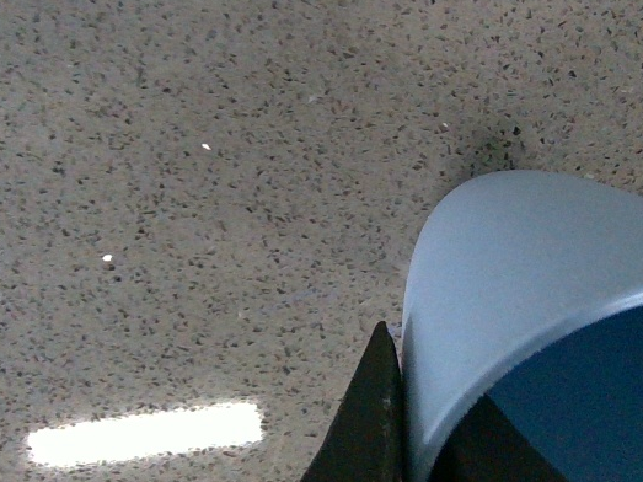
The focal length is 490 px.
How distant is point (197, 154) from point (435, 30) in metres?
0.096

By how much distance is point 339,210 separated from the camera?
0.589 feet

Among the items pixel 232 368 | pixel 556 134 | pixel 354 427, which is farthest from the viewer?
pixel 232 368

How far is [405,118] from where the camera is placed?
0.173 metres

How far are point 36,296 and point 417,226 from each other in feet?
0.484

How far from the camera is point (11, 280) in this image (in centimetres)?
19.4

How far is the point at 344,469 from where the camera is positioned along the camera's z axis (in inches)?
2.49

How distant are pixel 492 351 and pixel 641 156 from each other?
0.144 meters

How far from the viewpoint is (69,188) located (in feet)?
0.612

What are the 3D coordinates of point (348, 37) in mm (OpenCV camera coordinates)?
(10, -71, 171)

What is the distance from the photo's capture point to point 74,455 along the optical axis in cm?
20.2

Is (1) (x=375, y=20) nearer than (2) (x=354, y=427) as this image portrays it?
No

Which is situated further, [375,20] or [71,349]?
[71,349]

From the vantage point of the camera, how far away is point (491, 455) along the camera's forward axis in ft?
0.217

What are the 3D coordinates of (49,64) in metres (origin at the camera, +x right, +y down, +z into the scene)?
(-0.098, -0.064, 0.181)

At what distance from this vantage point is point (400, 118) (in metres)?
0.173

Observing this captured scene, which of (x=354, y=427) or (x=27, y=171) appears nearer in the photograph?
(x=354, y=427)

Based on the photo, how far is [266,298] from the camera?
186 mm

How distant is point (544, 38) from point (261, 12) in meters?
0.099

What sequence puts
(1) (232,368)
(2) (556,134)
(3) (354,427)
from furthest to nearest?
(1) (232,368) → (2) (556,134) → (3) (354,427)

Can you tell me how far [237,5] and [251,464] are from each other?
0.172 m

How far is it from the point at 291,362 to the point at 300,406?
1.8 cm

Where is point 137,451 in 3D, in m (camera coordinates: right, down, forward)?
(-0.073, 0.084, 0.199)
